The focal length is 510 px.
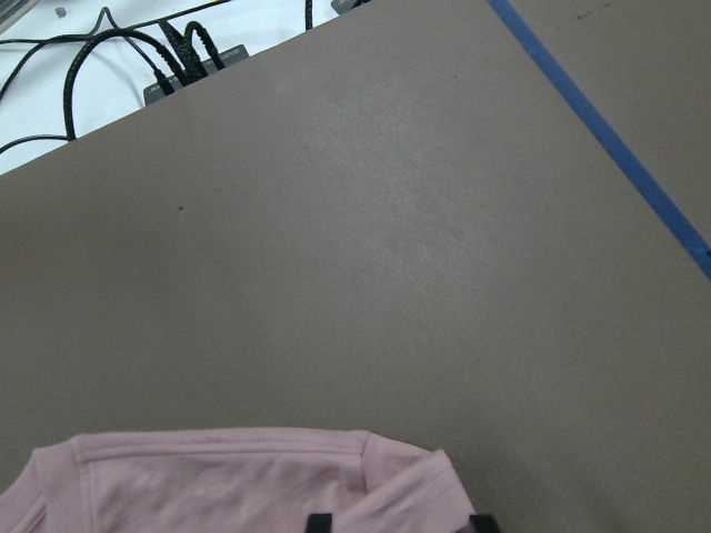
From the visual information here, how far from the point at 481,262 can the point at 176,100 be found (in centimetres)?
20.6

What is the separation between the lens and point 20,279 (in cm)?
27.7

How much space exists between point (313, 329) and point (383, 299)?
36 millimetres

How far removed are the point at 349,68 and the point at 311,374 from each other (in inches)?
7.08

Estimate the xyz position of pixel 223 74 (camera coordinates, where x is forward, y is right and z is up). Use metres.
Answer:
(0.313, -0.081, 0.116)

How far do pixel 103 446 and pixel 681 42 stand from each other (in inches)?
14.19

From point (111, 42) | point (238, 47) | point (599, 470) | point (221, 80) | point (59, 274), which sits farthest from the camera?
point (111, 42)

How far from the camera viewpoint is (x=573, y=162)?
0.854 feet

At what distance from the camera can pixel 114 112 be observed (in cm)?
45.2

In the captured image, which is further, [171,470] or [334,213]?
[334,213]

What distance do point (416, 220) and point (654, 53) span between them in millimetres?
162

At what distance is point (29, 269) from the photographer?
0.279m

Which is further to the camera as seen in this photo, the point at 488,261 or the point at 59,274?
the point at 59,274

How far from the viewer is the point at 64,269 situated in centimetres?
27.6

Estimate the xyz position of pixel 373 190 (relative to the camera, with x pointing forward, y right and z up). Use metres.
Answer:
(0.270, 0.009, 0.039)

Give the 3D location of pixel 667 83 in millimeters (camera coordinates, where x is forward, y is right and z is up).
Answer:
(270, 164, 96)

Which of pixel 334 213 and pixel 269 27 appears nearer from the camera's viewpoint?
pixel 334 213

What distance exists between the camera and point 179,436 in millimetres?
233

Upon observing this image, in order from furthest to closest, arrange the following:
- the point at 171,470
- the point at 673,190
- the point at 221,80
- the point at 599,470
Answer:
1. the point at 221,80
2. the point at 673,190
3. the point at 171,470
4. the point at 599,470

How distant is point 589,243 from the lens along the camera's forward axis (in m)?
0.243

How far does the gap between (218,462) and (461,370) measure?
11.5cm

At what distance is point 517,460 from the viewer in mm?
213

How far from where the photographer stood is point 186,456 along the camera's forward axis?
22.9 cm
